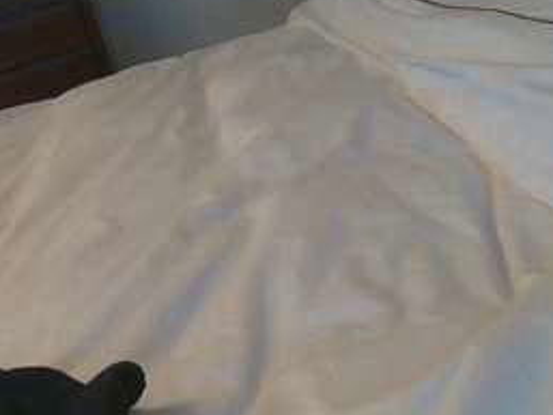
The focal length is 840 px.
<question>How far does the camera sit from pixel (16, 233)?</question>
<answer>~950mm</answer>
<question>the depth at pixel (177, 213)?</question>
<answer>~867mm</answer>
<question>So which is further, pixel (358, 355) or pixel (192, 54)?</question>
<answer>pixel (192, 54)</answer>
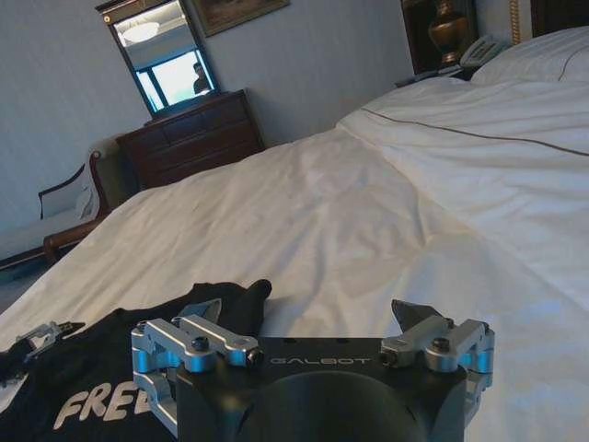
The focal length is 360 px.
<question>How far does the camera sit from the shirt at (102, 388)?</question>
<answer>~512mm</answer>
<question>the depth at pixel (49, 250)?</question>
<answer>~1782mm</answer>
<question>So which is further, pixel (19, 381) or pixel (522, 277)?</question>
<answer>pixel (19, 381)</answer>
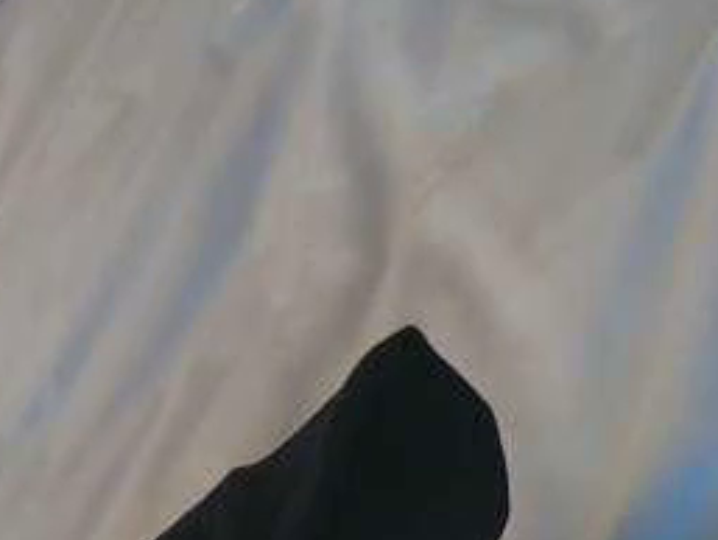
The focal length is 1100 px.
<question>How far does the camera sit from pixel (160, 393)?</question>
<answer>~459mm</answer>
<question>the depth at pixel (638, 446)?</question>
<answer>~291mm</answer>
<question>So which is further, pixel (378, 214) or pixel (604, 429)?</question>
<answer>pixel (378, 214)</answer>
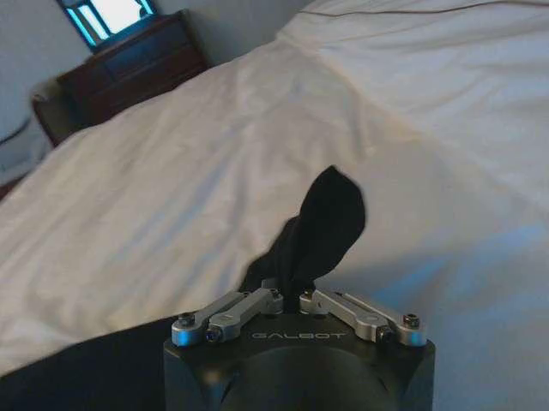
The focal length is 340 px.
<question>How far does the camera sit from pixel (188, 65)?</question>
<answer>~2755mm</answer>
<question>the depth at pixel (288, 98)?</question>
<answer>~687mm</answer>
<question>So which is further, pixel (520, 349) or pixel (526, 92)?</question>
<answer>pixel (526, 92)</answer>
